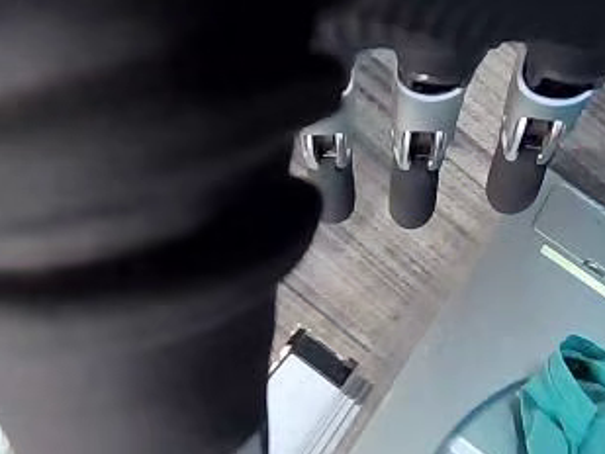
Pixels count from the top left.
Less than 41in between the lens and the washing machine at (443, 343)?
Yes

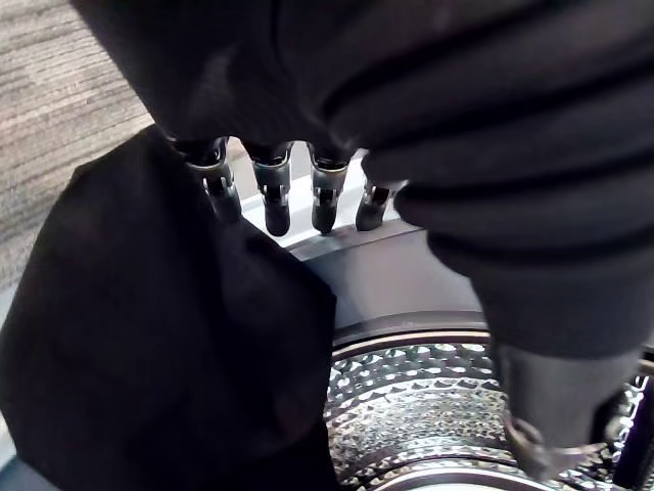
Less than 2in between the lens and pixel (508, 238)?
No

